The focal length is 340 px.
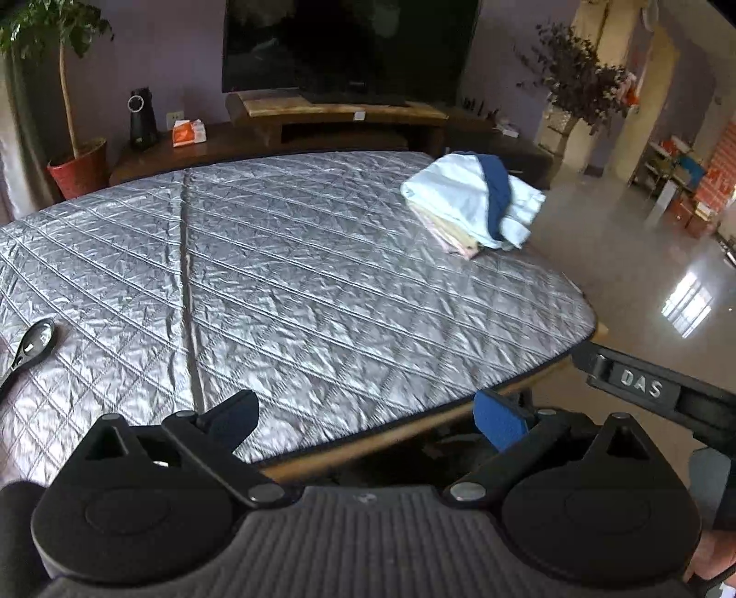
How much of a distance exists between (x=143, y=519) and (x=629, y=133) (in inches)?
172.99

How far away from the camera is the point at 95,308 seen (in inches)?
14.37

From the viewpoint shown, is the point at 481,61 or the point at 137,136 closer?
the point at 137,136

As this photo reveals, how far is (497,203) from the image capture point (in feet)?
1.580

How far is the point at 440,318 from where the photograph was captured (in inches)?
17.69

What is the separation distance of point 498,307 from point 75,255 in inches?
27.90

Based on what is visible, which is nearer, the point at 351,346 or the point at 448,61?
the point at 351,346

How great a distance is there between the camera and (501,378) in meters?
0.397

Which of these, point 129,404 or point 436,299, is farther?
point 436,299

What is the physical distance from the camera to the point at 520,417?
100 mm

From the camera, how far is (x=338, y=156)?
0.756 m

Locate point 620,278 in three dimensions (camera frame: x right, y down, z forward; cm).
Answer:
(136.5, -17.3, 145.3)

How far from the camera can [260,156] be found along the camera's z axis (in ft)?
3.469

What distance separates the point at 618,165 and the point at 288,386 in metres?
4.439

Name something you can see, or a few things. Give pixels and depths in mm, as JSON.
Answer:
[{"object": "table", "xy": [529, 386], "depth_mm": 409}]

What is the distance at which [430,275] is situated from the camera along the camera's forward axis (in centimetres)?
50.8

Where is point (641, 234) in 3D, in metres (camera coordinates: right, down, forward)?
(2.214, -0.612, 2.024)

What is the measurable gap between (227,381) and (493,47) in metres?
2.087
